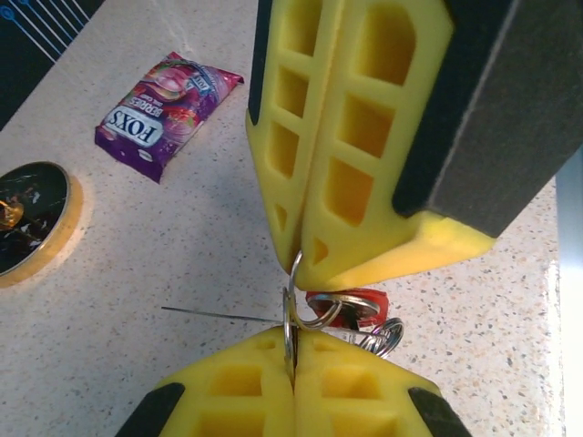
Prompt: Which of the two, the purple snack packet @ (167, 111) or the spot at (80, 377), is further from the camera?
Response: It's the purple snack packet @ (167, 111).

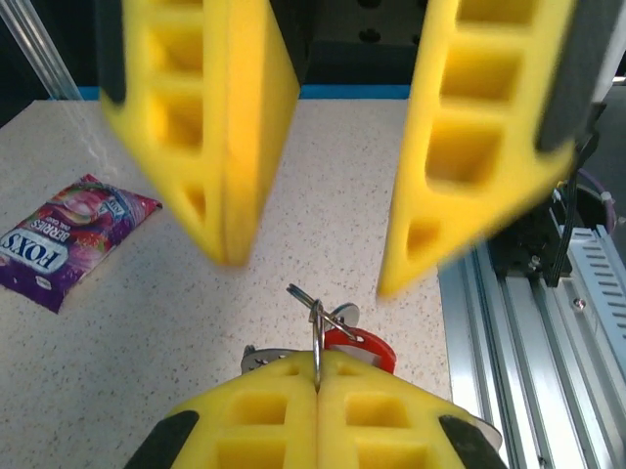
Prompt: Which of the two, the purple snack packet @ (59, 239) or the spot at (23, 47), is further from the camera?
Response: It's the spot at (23, 47).

